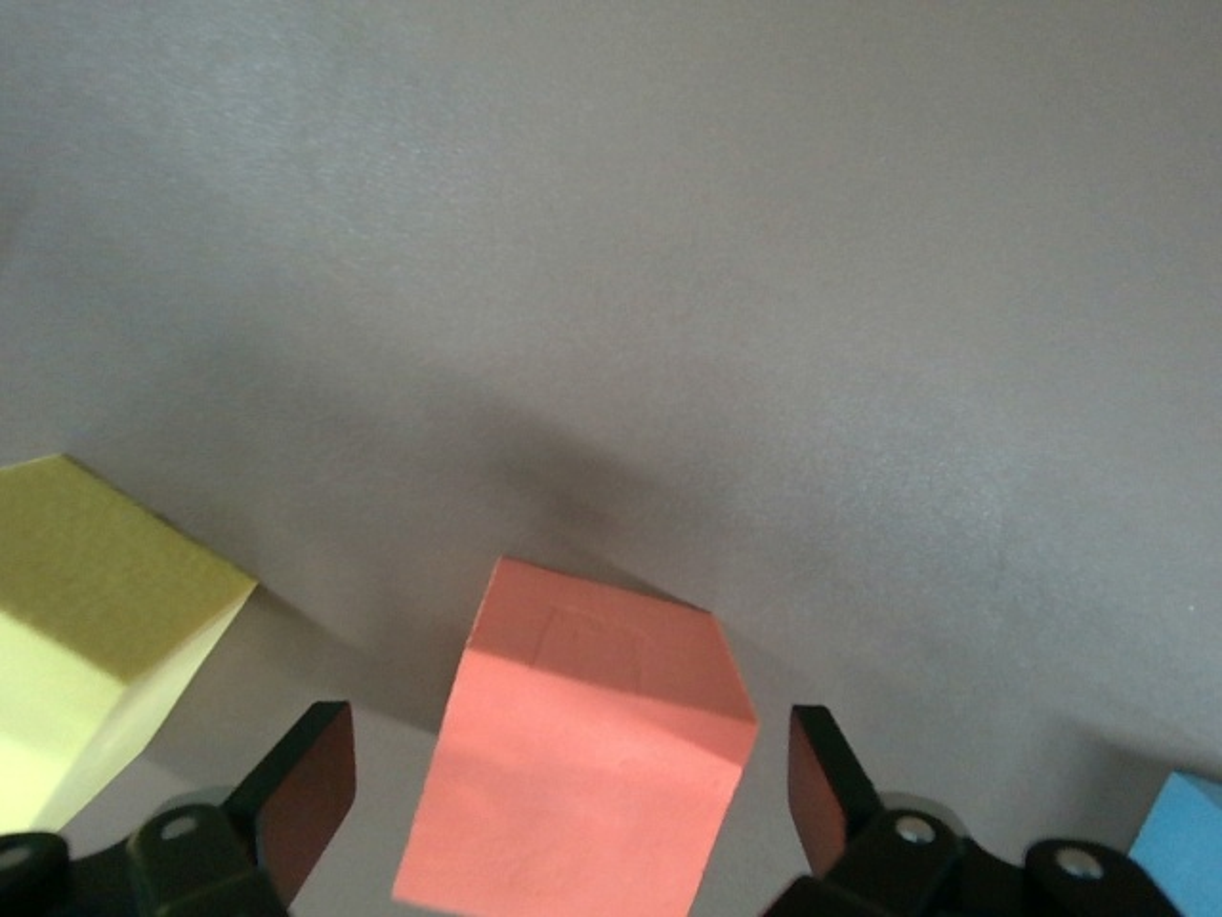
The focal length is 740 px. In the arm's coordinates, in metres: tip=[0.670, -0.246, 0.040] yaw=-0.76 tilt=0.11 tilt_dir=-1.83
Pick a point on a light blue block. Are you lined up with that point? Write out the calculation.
Light blue block: at (1177, 849)
Going straight down, the gripper lands at: (570, 746)
Error right in the picture: about 0.176 m
Error up in the picture: about -0.062 m
Picture right, in the arm's axes = (cos(yaw), sin(yaw)) = (cos(-0.76), sin(-0.76)) = (0.725, -0.689)
Picture up, in the arm's axes = (-sin(yaw), cos(yaw)) = (0.689, 0.725)
Move = error right * picture right + error up * picture up = 0.176 * (0.725, -0.689) + (-0.062) * (0.689, 0.725) = (0.085, -0.166) m
Target = tip + move = (0.670, -0.246) + (0.085, -0.166) = (0.755, -0.412) m
Length of the move = sqrt(0.085^2 + (-0.166)^2) = 0.186 m
Lined up (within 0.02 m)? 0.186 >= 0.02, so no
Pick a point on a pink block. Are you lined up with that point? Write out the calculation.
Pink block: at (596, 740)
Going straight down, the gripper lands at: (570, 746)
Error right in the picture: about 0.005 m
Error up in the picture: about 0.010 m
Picture right, in the arm's axes = (cos(yaw), sin(yaw)) = (cos(-0.76), sin(-0.76)) = (0.725, -0.689)
Picture up, in the arm's axes = (-sin(yaw), cos(yaw)) = (0.689, 0.725)
Move = error right * picture right + error up * picture up = 0.005 * (0.725, -0.689) + 0.010 * (0.689, 0.725) = (0.011, 0.004) m
Target = tip + move = (0.670, -0.246) + (0.011, 0.004) = (0.681, -0.242) m
Length of the move = sqrt(0.011^2 + 0.004^2) = 0.012 m
Lined up (within 0.02 m)? 0.012 < 0.02, so yes
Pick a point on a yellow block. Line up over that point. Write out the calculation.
Yellow block: at (117, 606)
Going straight down, the gripper lands at: (570, 746)
Error right in the picture: about -0.096 m
Error up in the picture: about 0.034 m
Picture right, in the arm's axes = (cos(yaw), sin(yaw)) = (cos(-0.76), sin(-0.76)) = (0.725, -0.689)
Picture up, in the arm's axes = (-sin(yaw), cos(yaw)) = (0.689, 0.725)
Move = error right * picture right + error up * picture up = -0.096 * (0.725, -0.689) + 0.034 * (0.689, 0.725) = (-0.046, 0.091) m
Target = tip + move = (0.670, -0.246) + (-0.046, 0.091) = (0.624, -0.155) m
Length of the move = sqrt((-0.046)^2 + 0.091^2) = 0.102 m
Lined up before moving (within 0.02 m)? 0.102 >= 0.02, so no
